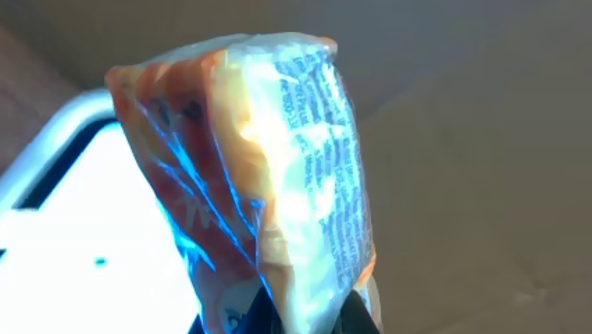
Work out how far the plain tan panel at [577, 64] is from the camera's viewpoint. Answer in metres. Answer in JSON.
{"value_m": 0.175}

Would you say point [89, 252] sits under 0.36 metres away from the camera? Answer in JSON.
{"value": true}

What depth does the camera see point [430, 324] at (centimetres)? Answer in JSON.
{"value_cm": 29.8}

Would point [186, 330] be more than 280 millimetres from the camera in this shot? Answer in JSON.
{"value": false}

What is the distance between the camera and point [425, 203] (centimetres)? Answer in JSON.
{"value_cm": 24.2}

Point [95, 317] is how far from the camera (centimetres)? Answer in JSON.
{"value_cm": 14.3}

